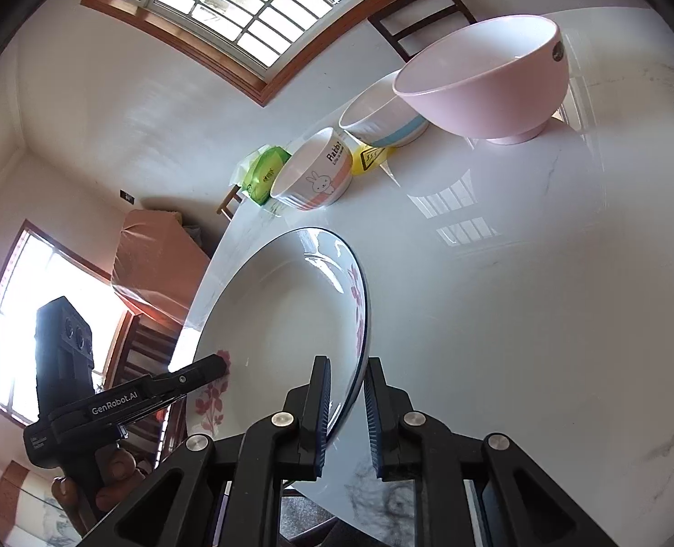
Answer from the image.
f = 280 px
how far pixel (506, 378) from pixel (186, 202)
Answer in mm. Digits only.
2433
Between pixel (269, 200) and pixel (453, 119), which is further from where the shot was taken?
pixel (269, 200)
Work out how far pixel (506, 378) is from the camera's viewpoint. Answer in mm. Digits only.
114
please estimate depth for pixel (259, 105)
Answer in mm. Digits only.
1192
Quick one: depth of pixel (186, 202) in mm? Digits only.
2041
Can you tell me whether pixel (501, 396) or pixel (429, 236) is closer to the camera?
pixel (501, 396)
